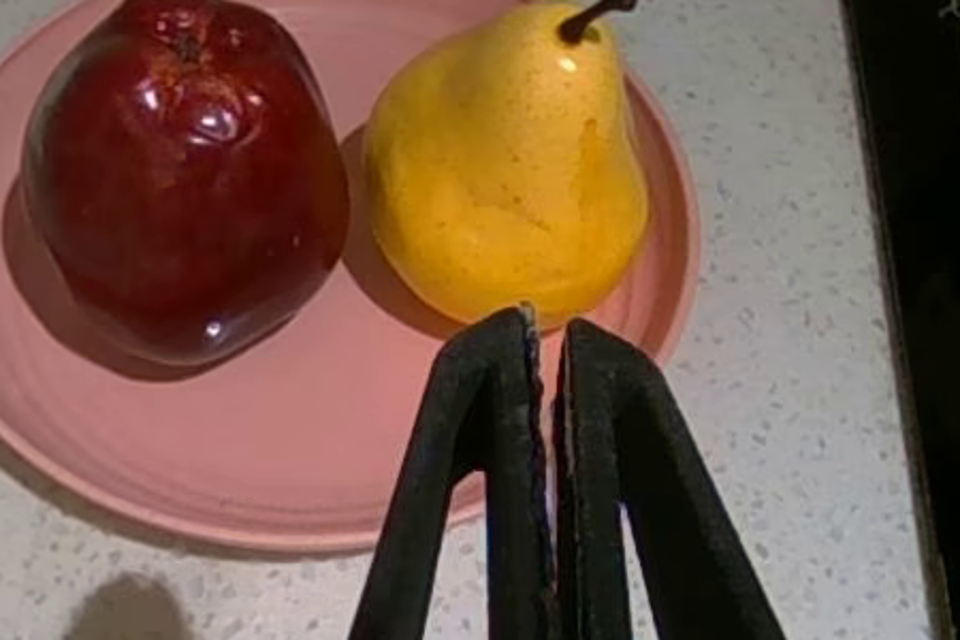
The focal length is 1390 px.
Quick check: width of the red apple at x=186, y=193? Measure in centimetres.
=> 7.4 cm
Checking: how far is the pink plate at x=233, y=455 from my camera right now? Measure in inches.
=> 13.1 in
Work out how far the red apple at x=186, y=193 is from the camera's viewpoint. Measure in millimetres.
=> 288 mm
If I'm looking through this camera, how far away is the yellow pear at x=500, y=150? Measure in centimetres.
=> 30.8 cm
